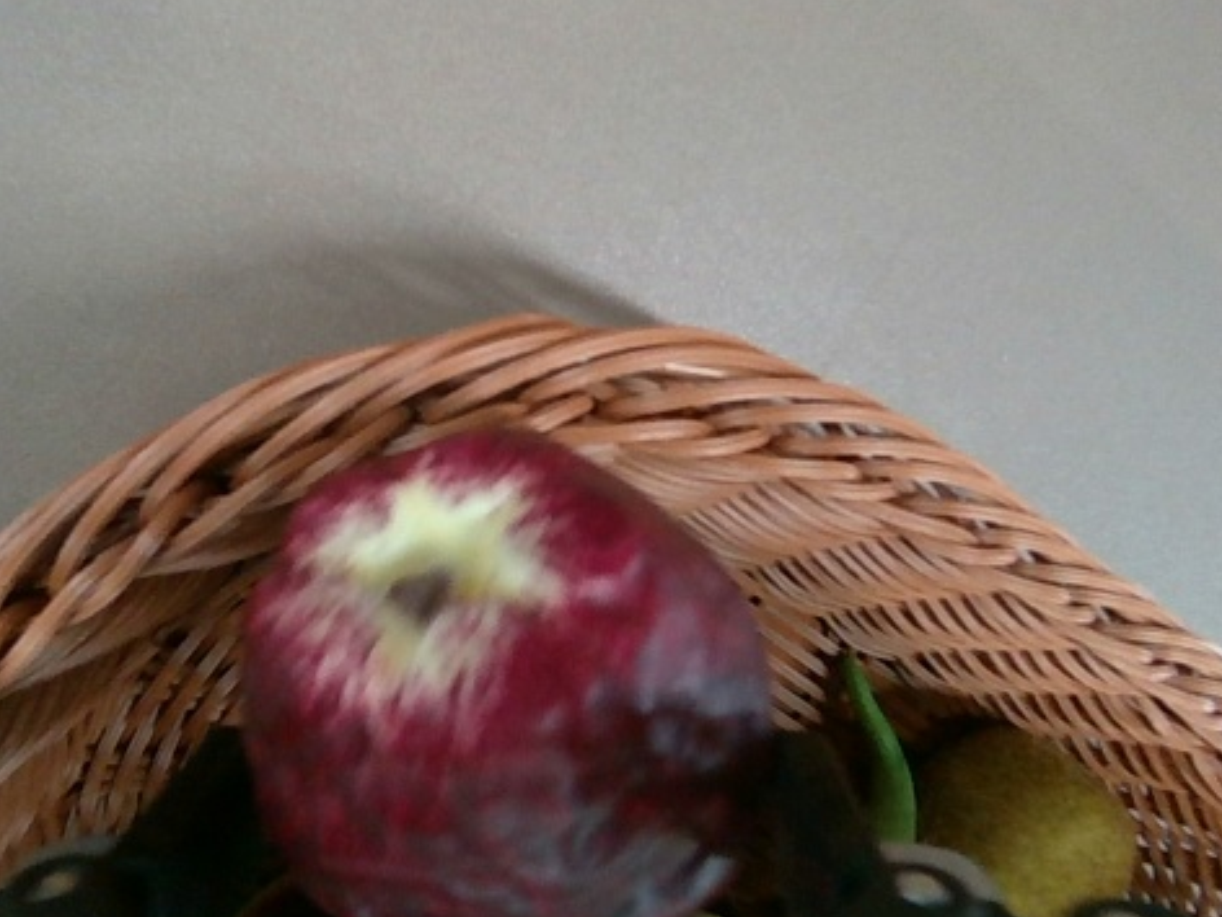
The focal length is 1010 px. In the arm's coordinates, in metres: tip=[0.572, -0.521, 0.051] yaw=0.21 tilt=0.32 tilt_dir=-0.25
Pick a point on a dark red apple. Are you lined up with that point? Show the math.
Dark red apple: at (498, 695)
Going straight down, the gripper lands at: (517, 800)
Offset right in the image ≈ -0.010 m
Offset up in the image ≈ 0.040 m
Image right, in the arm's axes = (cos(yaw), sin(yaw)) = (cos(0.21), sin(0.21)) = (0.978, 0.208)
Image up, in the arm's axes = (-sin(yaw), cos(yaw)) = (-0.208, 0.978)
Move = offset right × image right + offset up × image up = -0.010 × (0.978, 0.208) + 0.040 × (-0.208, 0.978) = (-0.018, 0.037) m
Target = tip + move = (0.572, -0.521) + (-0.018, 0.037) = (0.554, -0.484) m
Length of the move = √((-0.018)² + 0.037²) = 0.041 m
Lined up (within 0.02 m)? 0.041 ≥ 0.02, so no
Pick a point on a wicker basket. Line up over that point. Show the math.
Wicker basket: at (596, 384)
Going straight down, the gripper lands at: (517, 800)
Offset right in the image ≈ 0.011 m
Offset up in the image ≈ 0.071 m
Image right, in the arm's axes = (cos(yaw), sin(yaw)) = (cos(0.21), sin(0.21)) = (0.978, 0.208)
Image up, in the arm's axes = (-sin(yaw), cos(yaw)) = (-0.208, 0.978)
Move = offset right × image right + offset up × image up = 0.011 × (0.978, 0.208) + 0.071 × (-0.208, 0.978) = (-0.004, 0.072) m
Target = tip + move = (0.572, -0.521) + (-0.004, 0.072) = (0.568, -0.449) m
Length of the move = √((-0.004)² + 0.072²) = 0.072 m
Lined up already (within 0.02 m)? 0.072 ≥ 0.02, so no
